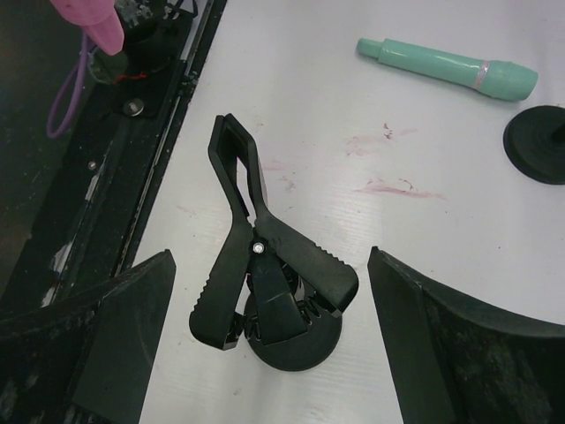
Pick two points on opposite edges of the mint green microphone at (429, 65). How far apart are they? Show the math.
True size ~ 23.3 cm
Opposite edges: (357, 51), (534, 86)
Size in pixels = sqrt((534 - 357)**2 + (86 - 51)**2) = 180 px
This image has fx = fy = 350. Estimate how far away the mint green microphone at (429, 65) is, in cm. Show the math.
Depth = focal length * true size / size in pixels = 350 * 23.3 / 180 = 45.3 cm
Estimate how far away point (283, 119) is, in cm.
47.9
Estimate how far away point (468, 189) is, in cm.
43.1
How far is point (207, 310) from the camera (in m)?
0.102
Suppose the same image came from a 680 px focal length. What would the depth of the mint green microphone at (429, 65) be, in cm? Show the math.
Depth = focal length * true size / size in pixels = 680 * 23.3 / 180 = 88.0 cm
